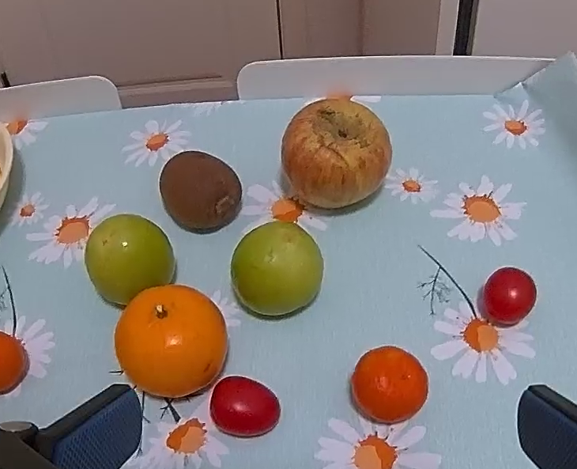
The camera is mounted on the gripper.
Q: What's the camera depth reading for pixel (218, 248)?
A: roughly 38.5 cm
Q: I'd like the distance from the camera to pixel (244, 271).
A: roughly 32.7 cm
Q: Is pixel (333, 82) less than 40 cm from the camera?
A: no
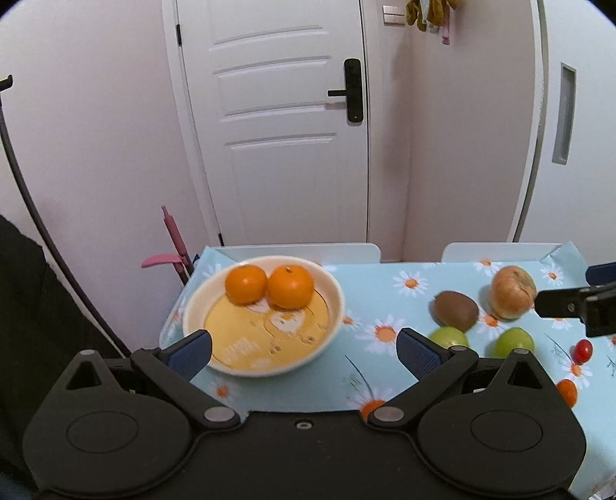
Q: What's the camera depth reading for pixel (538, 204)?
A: roughly 41.6 cm
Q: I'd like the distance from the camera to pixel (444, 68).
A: roughly 61.0 cm
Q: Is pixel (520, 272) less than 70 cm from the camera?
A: yes
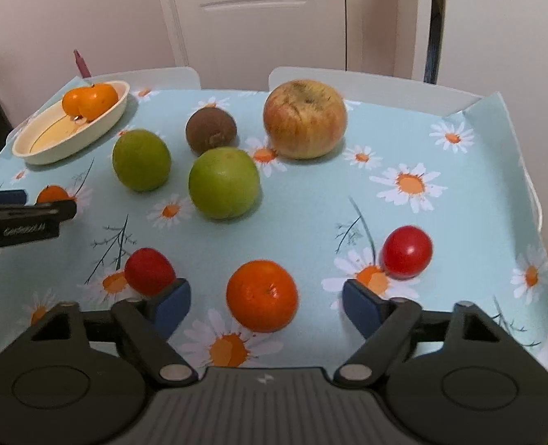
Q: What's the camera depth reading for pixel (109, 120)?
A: roughly 32.9 cm
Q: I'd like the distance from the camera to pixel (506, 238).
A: roughly 18.8 cm
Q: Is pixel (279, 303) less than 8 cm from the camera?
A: no
